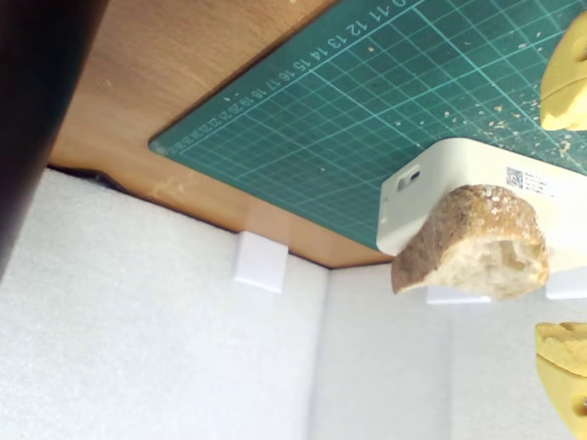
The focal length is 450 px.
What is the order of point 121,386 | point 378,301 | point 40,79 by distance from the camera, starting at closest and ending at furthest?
point 40,79
point 121,386
point 378,301

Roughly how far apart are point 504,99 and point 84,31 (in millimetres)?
229

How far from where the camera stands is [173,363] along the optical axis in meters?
0.521

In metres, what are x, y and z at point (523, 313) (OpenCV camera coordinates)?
(0.230, 0.094, 0.465)

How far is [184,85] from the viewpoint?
31.9 centimetres

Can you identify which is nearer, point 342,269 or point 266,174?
point 266,174

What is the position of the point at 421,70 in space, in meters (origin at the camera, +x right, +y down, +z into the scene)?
(0.072, -0.084, 0.264)

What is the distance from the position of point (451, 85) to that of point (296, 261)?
1.379 ft

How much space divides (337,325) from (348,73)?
43.9 centimetres

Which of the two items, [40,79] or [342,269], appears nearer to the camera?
[40,79]

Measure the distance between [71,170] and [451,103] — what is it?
0.383 metres

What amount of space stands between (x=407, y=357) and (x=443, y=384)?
55mm

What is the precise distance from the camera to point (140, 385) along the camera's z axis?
49.4 cm

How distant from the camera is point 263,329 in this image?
604 millimetres

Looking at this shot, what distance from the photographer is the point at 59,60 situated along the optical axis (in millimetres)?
139

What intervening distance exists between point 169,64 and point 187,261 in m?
0.297

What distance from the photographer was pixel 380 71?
27.0cm

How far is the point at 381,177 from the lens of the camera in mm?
393

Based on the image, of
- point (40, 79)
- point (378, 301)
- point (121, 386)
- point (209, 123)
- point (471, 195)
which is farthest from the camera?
point (378, 301)

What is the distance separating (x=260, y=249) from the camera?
0.608 m

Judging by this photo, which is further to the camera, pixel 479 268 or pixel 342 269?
pixel 342 269

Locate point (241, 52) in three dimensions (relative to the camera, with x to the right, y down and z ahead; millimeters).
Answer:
(-31, -100, 278)

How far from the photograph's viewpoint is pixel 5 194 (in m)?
0.124
